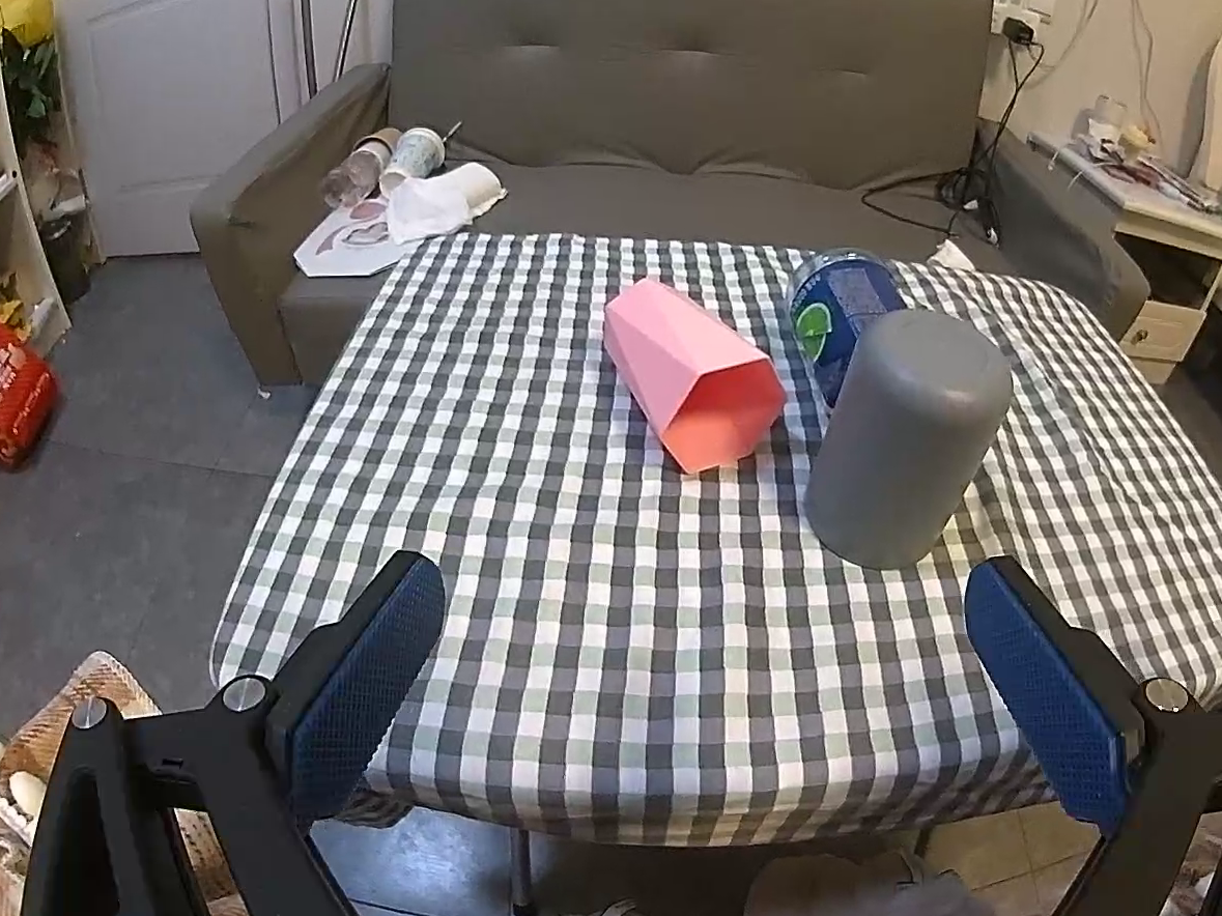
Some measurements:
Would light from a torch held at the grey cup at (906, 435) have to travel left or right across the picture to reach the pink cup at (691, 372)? left
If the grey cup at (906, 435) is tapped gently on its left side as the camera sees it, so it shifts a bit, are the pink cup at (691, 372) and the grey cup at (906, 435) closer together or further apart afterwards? further apart
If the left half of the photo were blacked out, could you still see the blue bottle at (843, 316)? yes
